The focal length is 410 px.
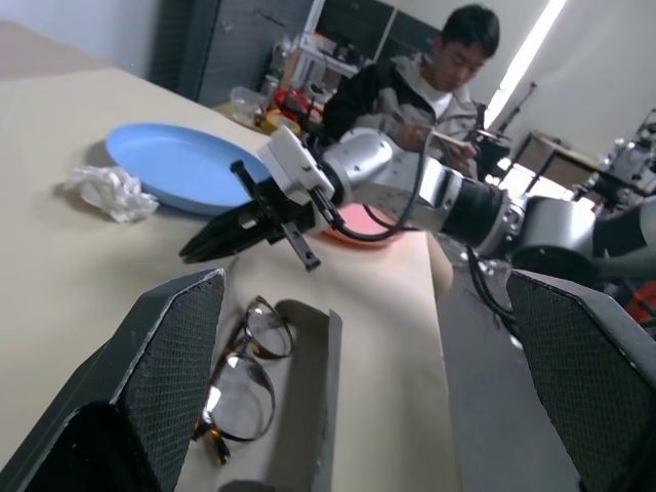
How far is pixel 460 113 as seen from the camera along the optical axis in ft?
4.68

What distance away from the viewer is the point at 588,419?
7.1 centimetres

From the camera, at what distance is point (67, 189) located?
14.32 inches

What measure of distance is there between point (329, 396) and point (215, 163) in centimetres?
37.0

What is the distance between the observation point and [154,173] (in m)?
0.44

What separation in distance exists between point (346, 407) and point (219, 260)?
0.17m

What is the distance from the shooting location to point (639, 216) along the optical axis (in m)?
0.32

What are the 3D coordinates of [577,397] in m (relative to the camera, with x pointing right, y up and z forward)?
(0.046, -0.027, 0.074)

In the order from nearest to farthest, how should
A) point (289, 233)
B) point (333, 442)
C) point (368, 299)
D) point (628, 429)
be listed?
point (628, 429), point (333, 442), point (289, 233), point (368, 299)

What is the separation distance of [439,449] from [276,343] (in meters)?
0.14

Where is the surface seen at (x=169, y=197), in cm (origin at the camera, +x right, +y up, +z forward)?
(-15.4, 5.1, 39.2)

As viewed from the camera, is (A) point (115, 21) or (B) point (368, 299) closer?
(B) point (368, 299)

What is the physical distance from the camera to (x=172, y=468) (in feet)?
0.23

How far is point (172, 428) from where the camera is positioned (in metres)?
0.07

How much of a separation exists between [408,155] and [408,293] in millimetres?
165

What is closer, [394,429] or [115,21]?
[394,429]

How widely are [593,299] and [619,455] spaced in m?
0.03

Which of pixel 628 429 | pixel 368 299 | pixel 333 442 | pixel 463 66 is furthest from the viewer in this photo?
pixel 463 66

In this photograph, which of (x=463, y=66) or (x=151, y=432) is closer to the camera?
(x=151, y=432)

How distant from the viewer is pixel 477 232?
370mm

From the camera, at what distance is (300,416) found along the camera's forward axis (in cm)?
26.6

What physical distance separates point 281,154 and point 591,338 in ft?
0.80

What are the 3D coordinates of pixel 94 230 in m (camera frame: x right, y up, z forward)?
(-0.198, 0.017, 0.341)
